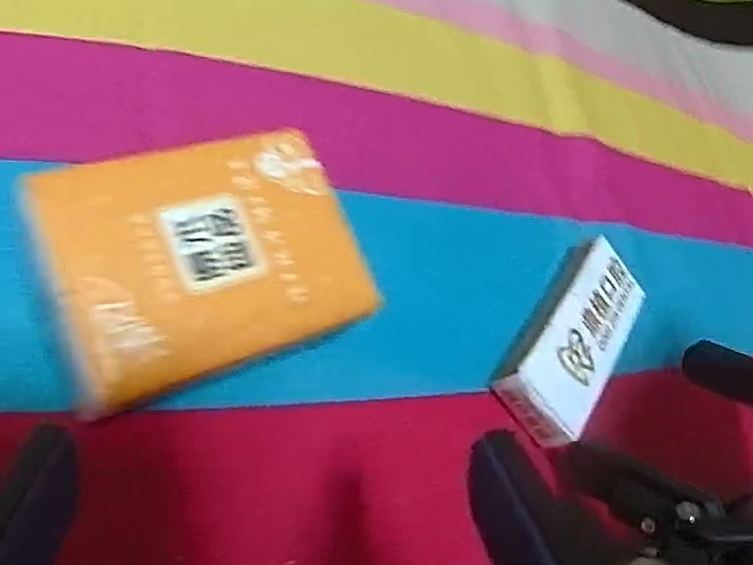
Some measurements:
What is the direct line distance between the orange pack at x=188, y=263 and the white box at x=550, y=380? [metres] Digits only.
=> 0.117
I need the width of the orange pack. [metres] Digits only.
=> 0.049
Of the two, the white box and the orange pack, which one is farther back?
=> white box
